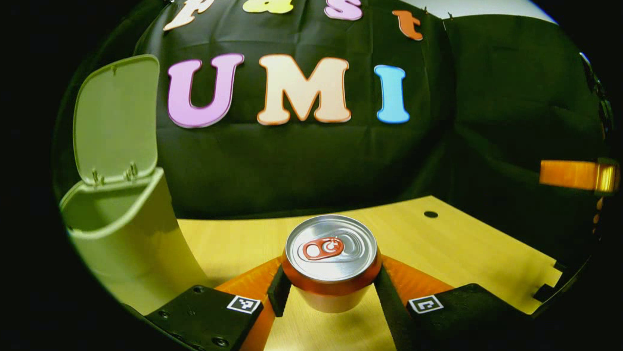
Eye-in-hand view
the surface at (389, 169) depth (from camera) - 0.740 meters
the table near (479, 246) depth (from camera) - 0.306 meters
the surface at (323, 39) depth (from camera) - 0.545 meters
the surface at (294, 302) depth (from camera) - 0.258 meters
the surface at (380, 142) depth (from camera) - 0.696 meters
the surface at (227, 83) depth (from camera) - 0.536 meters
